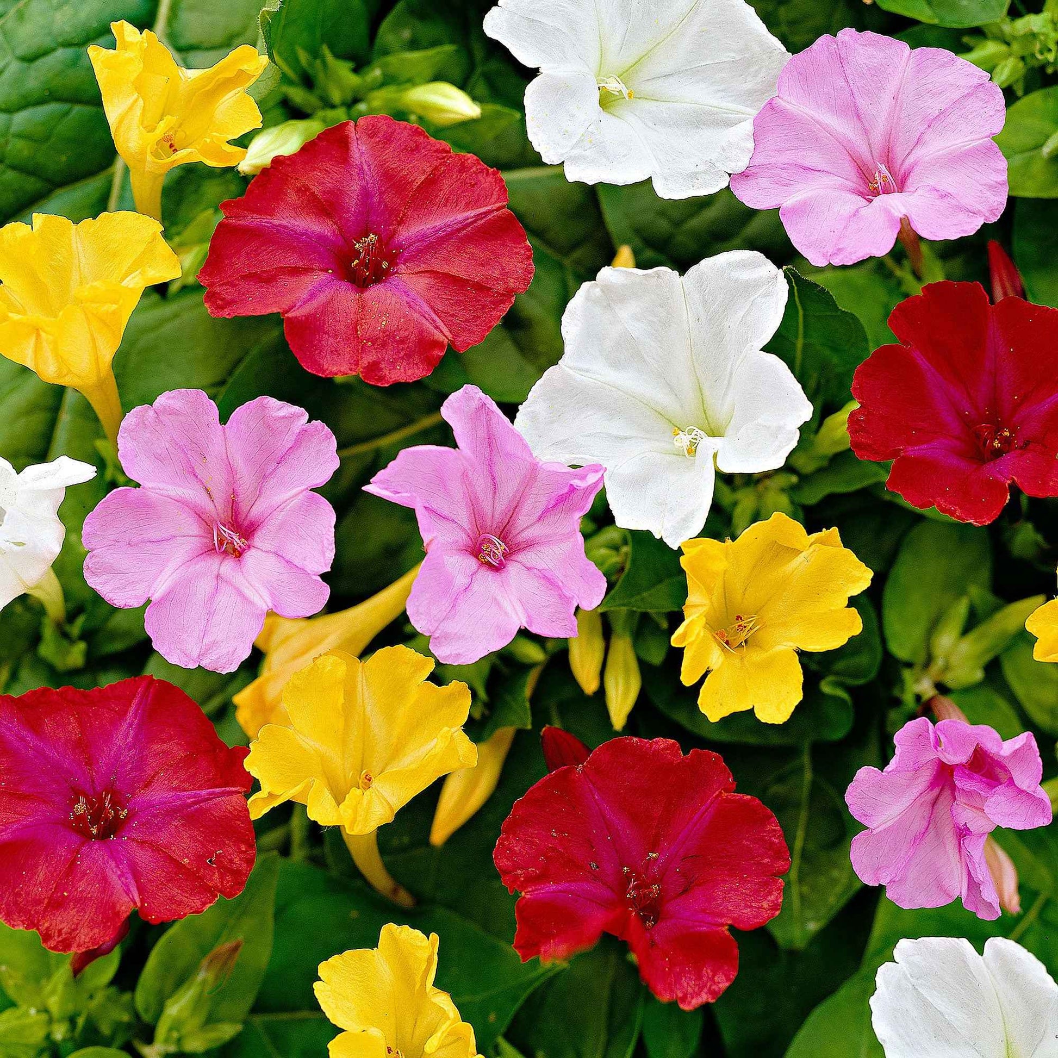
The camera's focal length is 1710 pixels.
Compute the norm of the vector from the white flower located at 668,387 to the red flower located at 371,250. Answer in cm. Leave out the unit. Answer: 3.2
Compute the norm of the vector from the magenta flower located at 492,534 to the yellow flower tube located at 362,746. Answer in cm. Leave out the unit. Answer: 2.3
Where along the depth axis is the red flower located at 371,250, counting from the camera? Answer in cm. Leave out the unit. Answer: 16.5
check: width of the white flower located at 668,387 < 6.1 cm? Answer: Yes
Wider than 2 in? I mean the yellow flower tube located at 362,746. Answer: No
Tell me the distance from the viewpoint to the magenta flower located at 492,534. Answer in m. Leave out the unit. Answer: 0.159
